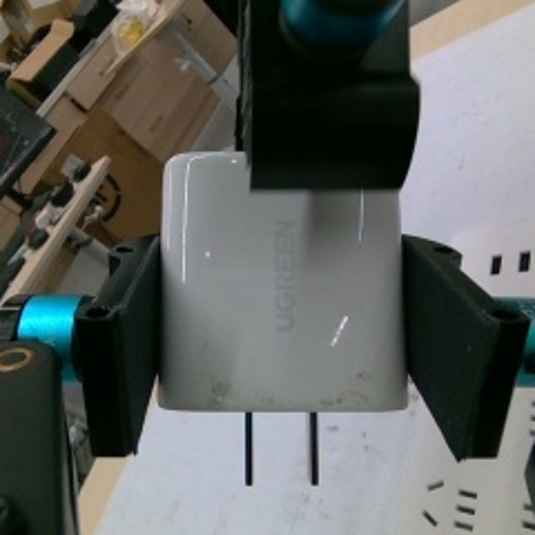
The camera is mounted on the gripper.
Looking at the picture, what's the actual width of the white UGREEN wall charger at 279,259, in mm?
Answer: Something like 42 mm.
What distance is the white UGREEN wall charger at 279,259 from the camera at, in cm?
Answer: Maybe 8.4 cm.
